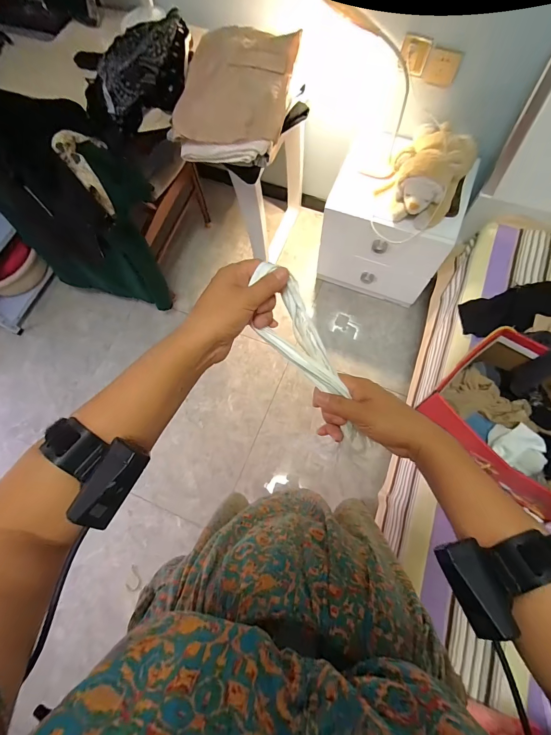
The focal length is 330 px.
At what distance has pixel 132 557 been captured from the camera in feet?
3.991

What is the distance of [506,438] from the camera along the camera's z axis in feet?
2.482

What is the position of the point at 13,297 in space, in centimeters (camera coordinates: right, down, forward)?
(-117.5, -31.6, 148.5)

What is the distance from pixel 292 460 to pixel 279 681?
1173 millimetres

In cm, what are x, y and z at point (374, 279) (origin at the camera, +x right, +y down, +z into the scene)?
(42.6, -37.9, 142.1)

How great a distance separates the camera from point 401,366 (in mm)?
1429

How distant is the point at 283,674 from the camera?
0.223m

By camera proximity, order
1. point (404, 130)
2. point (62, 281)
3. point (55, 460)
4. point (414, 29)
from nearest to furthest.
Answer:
point (55, 460)
point (414, 29)
point (404, 130)
point (62, 281)

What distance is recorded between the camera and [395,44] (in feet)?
3.226

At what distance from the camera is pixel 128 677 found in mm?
204

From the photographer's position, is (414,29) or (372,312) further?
(372,312)

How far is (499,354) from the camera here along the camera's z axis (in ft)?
2.776

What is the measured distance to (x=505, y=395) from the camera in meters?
0.848

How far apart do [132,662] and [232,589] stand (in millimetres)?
115

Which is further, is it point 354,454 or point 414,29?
point 354,454

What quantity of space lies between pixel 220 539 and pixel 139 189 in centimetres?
110.9

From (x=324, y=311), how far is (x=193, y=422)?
77.3cm

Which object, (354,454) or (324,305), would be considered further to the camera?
(324,305)

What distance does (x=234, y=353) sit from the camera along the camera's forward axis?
1506 millimetres

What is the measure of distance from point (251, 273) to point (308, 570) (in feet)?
0.996

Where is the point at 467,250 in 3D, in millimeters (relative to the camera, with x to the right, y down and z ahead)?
(700, -427, 1205)

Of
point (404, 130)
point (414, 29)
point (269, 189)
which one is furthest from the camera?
point (269, 189)

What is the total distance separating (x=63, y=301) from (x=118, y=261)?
63.1 centimetres
